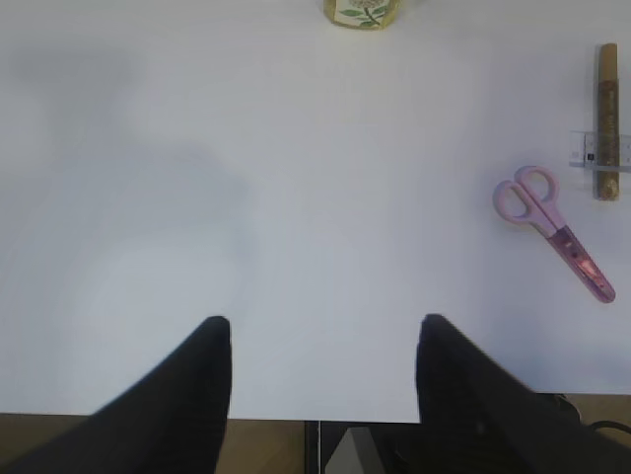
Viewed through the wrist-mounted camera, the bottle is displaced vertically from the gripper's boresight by 0.087 m up.
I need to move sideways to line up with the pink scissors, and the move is 0.178 m right.
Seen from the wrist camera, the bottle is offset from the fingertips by 0.025 m right.
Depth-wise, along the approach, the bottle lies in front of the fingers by 0.311 m.
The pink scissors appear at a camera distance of 0.392 m.
